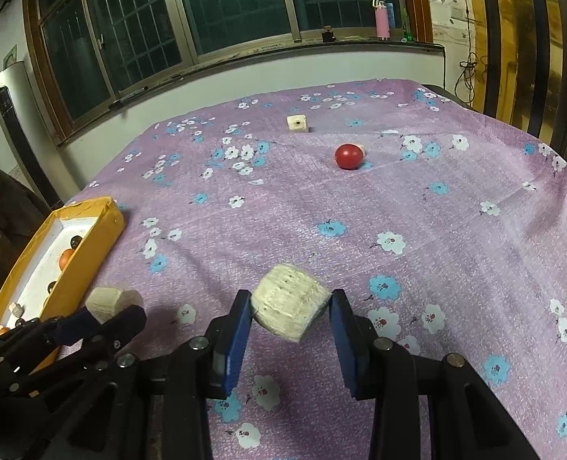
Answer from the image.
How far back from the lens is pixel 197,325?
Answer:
16cm.
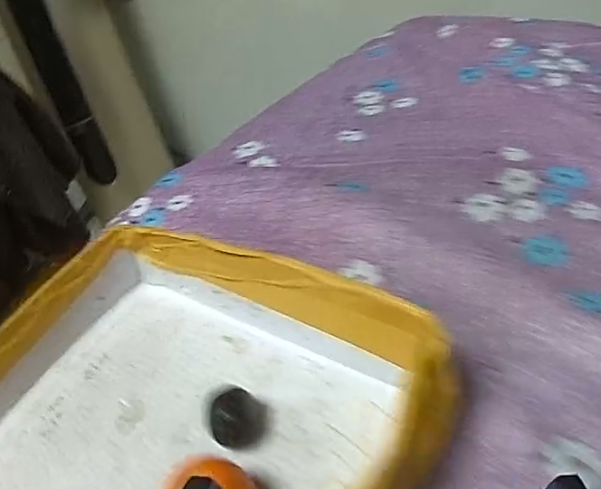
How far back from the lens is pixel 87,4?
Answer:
157cm.
